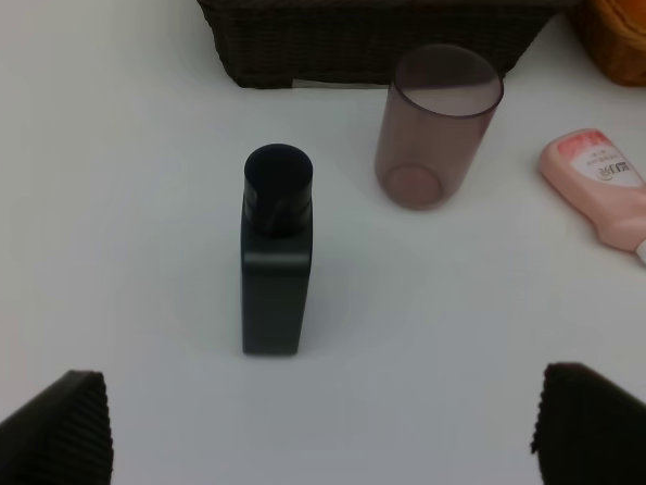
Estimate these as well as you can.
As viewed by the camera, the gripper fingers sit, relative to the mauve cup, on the left.
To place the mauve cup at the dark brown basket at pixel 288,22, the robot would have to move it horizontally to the left in the image.
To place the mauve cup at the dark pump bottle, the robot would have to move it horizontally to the left in the image.
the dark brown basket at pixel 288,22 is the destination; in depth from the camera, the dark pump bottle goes farther
